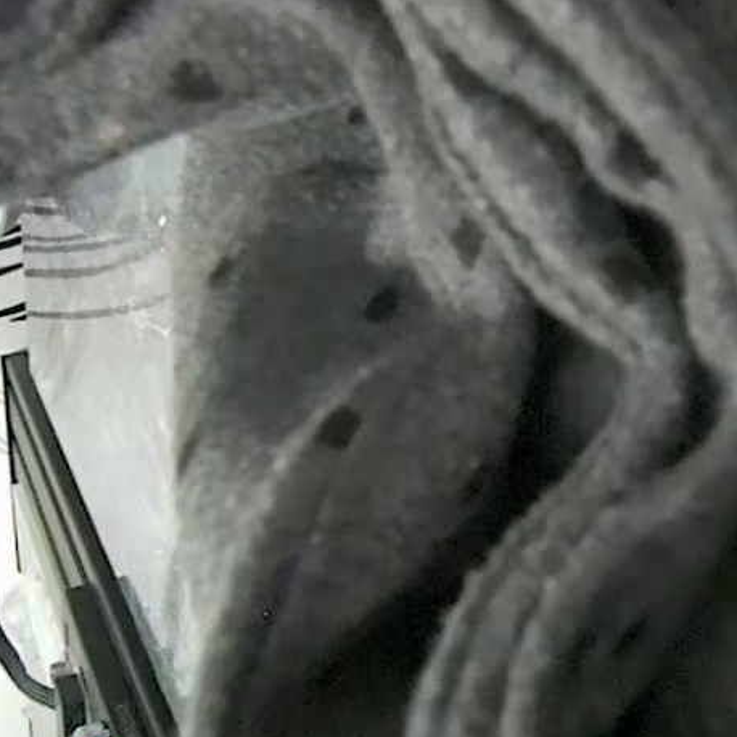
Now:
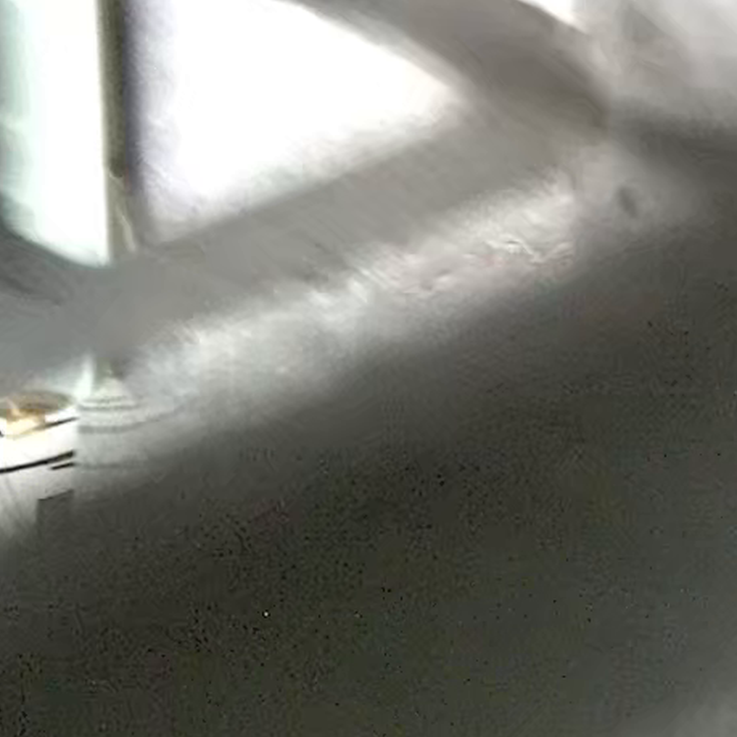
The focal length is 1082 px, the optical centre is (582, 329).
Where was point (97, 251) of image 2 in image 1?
moved
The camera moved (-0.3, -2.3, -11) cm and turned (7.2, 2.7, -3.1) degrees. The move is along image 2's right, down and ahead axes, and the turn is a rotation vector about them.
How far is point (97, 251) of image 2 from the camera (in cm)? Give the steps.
Same point in image 1: it moved, so can't triangulate
Depth ~ 13.1 cm
